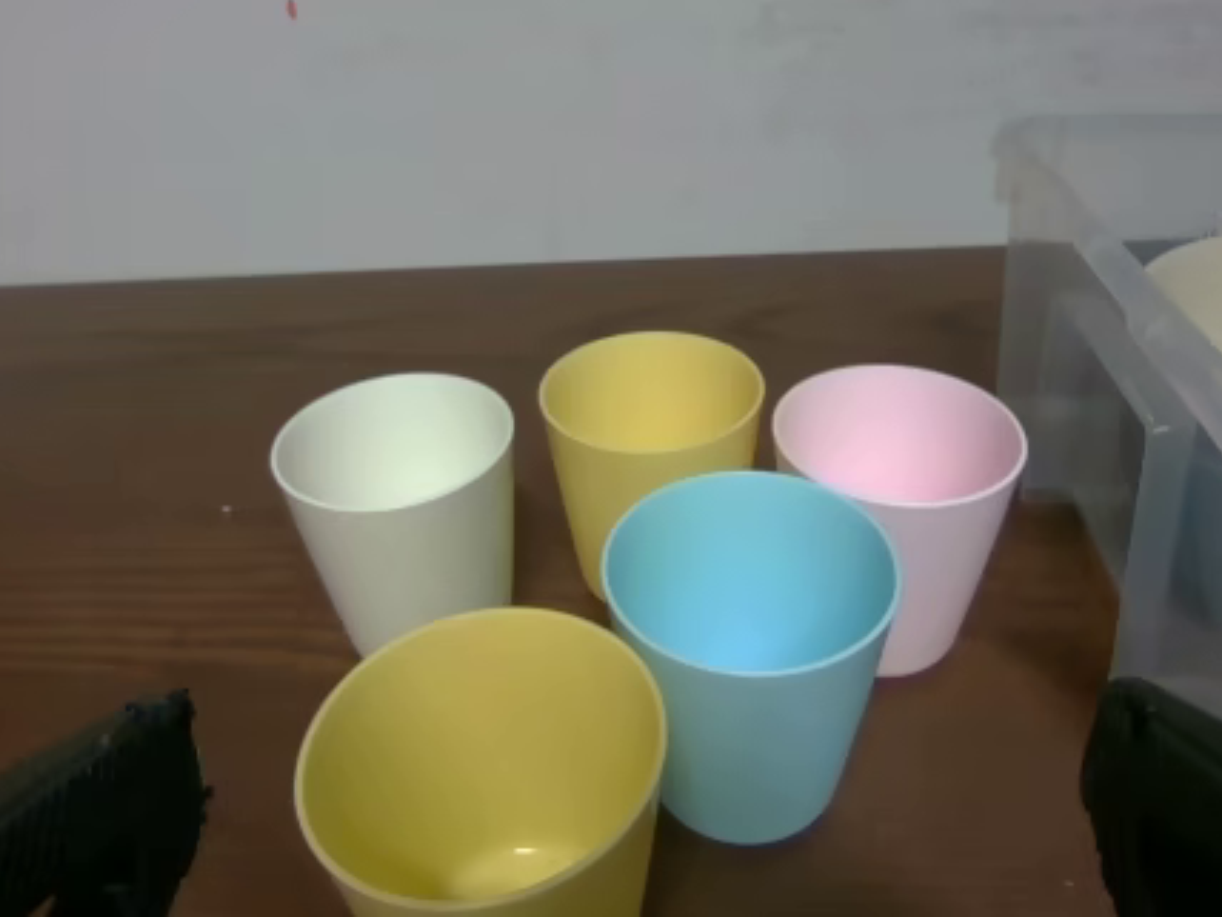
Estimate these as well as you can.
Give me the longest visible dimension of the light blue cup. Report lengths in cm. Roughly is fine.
10 cm
